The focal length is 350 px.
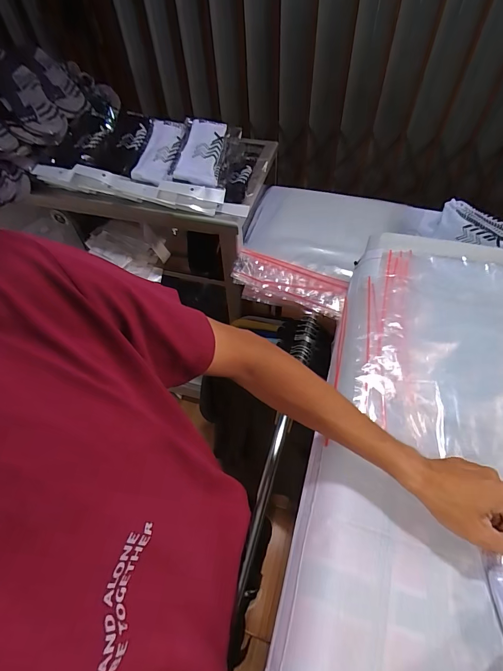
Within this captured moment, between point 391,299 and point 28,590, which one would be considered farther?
point 391,299

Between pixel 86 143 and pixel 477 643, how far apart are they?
1076 millimetres

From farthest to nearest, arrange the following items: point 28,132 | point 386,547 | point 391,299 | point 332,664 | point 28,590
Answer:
point 28,132
point 391,299
point 386,547
point 332,664
point 28,590

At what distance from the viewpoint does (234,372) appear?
0.423m

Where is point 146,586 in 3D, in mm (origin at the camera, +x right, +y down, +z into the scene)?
(-73, 175, 246)

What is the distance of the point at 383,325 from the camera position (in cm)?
57.3

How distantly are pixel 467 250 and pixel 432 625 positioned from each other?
0.587m

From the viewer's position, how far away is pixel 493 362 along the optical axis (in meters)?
0.543

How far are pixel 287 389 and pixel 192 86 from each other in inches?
86.51

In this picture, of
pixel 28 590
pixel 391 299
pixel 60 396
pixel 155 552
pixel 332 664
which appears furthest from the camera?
pixel 391 299

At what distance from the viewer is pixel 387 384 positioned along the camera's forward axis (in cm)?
51.9

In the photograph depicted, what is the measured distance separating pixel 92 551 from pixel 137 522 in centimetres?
4.3

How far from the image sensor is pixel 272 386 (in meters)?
0.429

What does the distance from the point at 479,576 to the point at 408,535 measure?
80 millimetres

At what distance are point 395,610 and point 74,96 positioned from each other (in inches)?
44.67

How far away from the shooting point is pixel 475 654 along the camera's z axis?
36.0cm

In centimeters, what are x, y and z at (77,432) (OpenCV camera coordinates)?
(-10.3, 5.7, 20.7)

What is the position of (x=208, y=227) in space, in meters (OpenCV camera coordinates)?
(-0.095, -0.239, 0.778)

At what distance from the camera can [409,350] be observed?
1.797 feet

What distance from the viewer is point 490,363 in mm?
541

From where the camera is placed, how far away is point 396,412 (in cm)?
49.7

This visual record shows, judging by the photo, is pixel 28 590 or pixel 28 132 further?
pixel 28 132

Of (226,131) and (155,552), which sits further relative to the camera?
(226,131)
